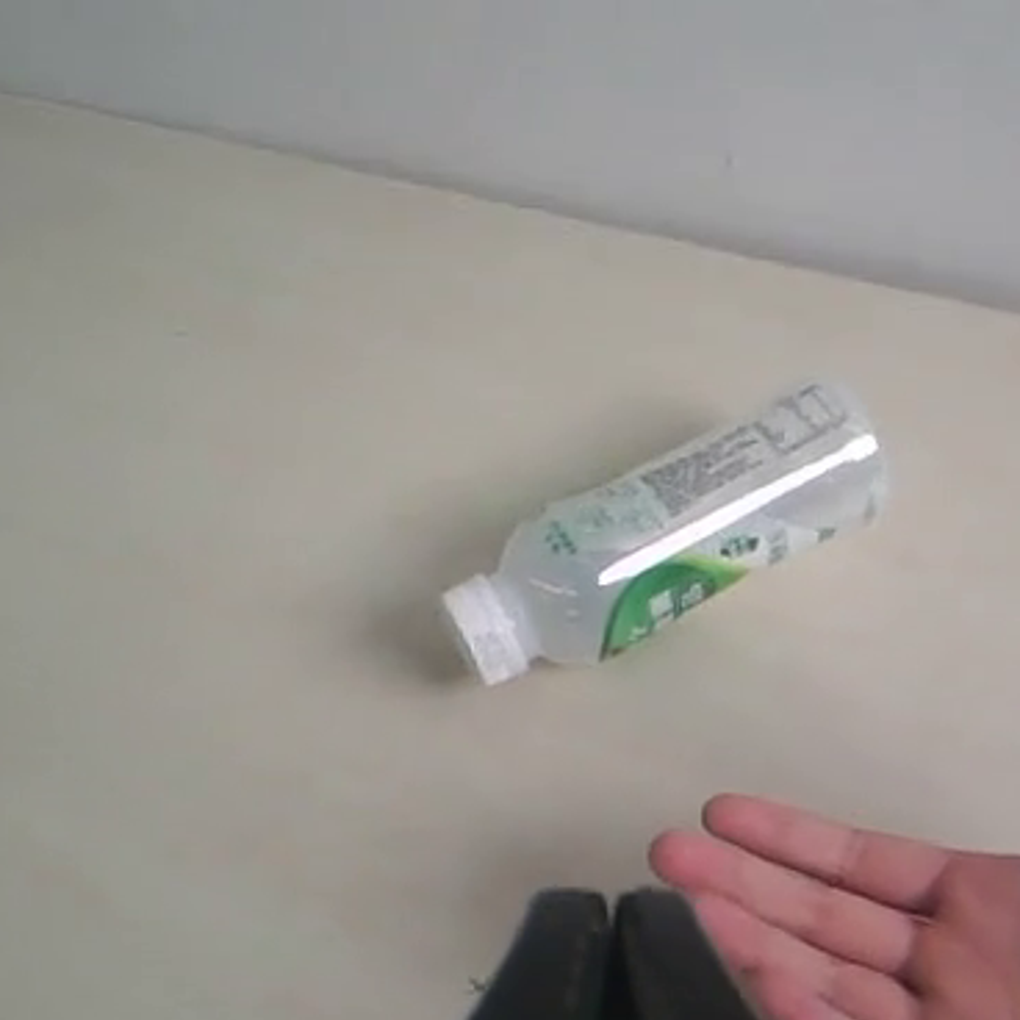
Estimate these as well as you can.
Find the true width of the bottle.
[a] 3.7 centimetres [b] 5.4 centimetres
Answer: [b] 5.4 centimetres
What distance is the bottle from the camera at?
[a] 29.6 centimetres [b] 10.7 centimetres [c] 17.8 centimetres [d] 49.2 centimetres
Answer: [d] 49.2 centimetres
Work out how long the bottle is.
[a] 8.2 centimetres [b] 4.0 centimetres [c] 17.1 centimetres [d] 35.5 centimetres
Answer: [c] 17.1 centimetres
